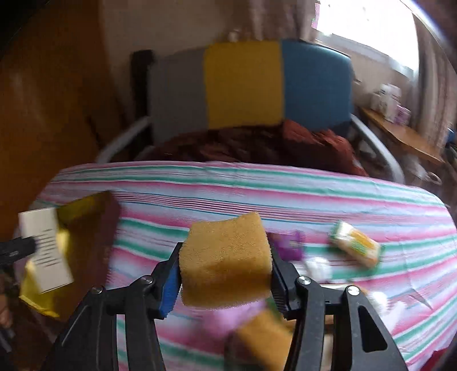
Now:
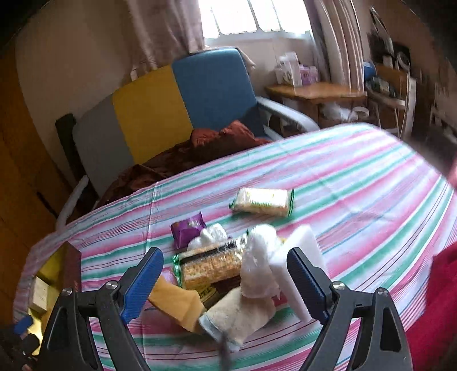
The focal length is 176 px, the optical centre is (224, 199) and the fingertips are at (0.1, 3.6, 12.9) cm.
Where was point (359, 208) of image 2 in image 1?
[416, 286]
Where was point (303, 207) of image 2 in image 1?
[383, 266]
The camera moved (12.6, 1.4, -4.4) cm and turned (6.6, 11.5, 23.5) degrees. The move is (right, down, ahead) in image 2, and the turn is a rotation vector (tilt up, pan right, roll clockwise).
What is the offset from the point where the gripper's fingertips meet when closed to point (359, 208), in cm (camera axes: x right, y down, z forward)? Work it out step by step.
In image 1: (416, 286)
Lens distortion: too large to triangulate
Estimated depth ≈ 23.7 cm
Right of the camera ≈ 23.3 cm
Down from the camera ≈ 1.7 cm
Offset = (right, down, depth) − fingertips = (23.3, 1.7, 23.7) − (0.1, 3.6, 12.9) = (23.2, -1.9, 10.8) cm
Would the fingertips close on that exact spot? no
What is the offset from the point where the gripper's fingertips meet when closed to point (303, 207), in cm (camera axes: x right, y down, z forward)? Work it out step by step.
In image 1: (383, 266)
Lens distortion: too large to triangulate
Estimated depth ≈ 27.9 cm
Right of the camera ≈ 13.5 cm
Down from the camera ≈ 1.5 cm
Offset = (right, down, depth) − fingertips = (13.5, 1.5, 27.9) − (0.1, 3.6, 12.9) = (13.4, -2.1, 15.0) cm
Would the fingertips close on that exact spot? no
